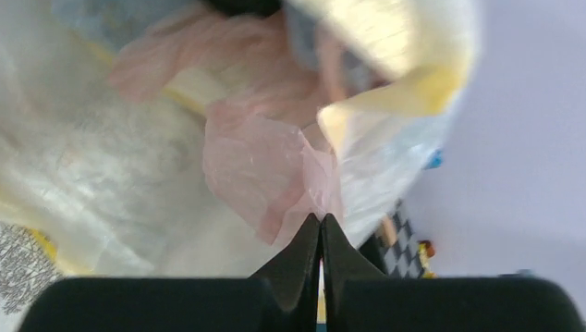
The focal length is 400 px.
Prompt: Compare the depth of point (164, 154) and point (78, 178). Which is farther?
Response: Comparing point (78, 178) and point (164, 154), the more distant object is point (164, 154).

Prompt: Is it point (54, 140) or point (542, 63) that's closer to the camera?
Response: Weighing point (54, 140) against point (542, 63) for camera distance, the nearer is point (54, 140).

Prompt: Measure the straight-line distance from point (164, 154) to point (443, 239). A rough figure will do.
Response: Measured point to point, point (164, 154) and point (443, 239) are 67 centimetres apart.

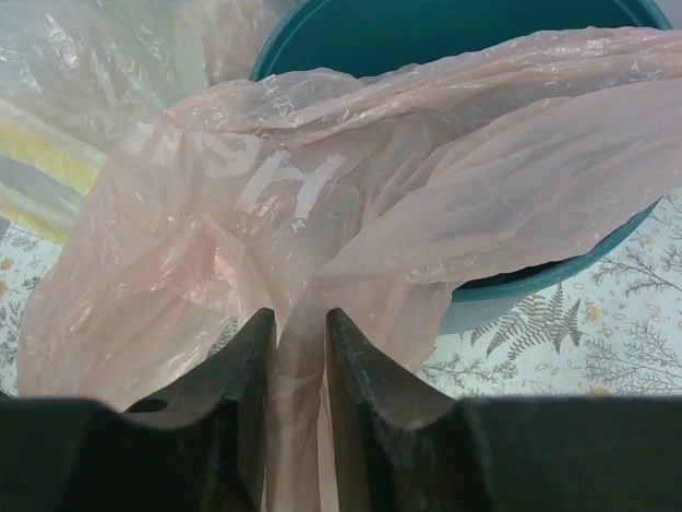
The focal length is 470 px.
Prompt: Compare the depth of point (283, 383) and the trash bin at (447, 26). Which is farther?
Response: Comparing the trash bin at (447, 26) and point (283, 383), the more distant object is the trash bin at (447, 26).

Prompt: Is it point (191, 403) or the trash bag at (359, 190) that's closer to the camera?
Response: Weighing point (191, 403) against the trash bag at (359, 190) for camera distance, the nearer is point (191, 403).

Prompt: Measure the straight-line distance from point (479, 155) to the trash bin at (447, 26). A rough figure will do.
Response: Measured point to point, point (479, 155) and the trash bin at (447, 26) are 21 centimetres apart.

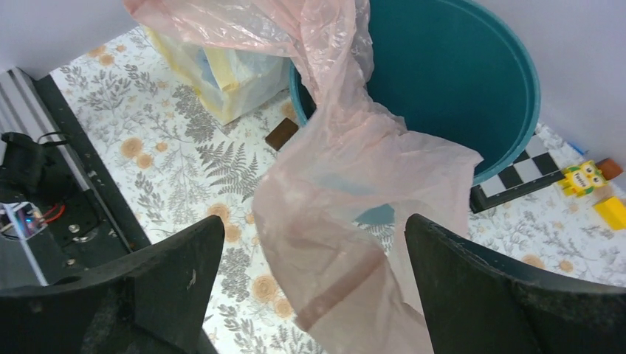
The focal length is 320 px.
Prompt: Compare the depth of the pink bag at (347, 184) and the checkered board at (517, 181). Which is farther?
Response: Comparing the checkered board at (517, 181) and the pink bag at (347, 184), the more distant object is the checkered board.

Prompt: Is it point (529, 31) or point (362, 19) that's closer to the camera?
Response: Weighing point (529, 31) against point (362, 19) for camera distance, the nearer is point (362, 19).

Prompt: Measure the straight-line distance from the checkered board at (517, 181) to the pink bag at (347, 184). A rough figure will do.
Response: Measured point to point, the checkered board at (517, 181) and the pink bag at (347, 184) are 44 centimetres apart.

